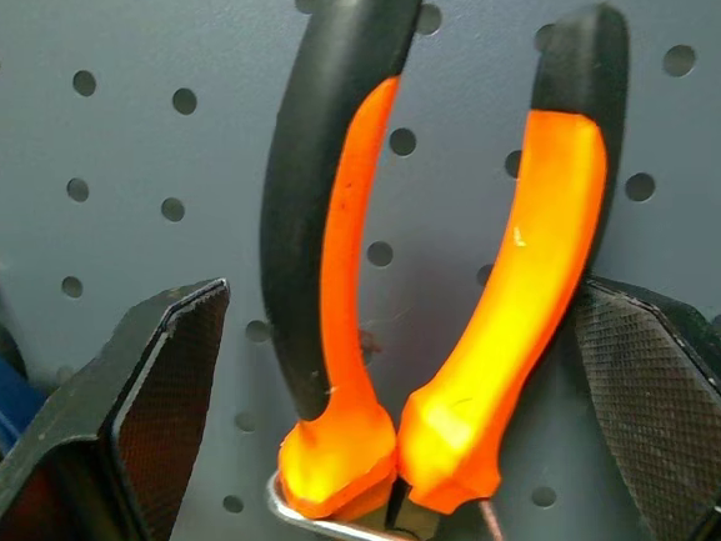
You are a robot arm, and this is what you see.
farther one between the point at <430, 20> and the point at <134, 390>:
the point at <430, 20>
the pliers near <521, 254> depth (from camera):
8.8 cm
the point at <268, 300> depth from viewpoint:
7.3 cm
direct distance the point at <430, 20>–the pliers near <521, 254>:
5.7 cm
straight-line distance the point at <465, 231> to the point at <485, 25>:
4.5 cm
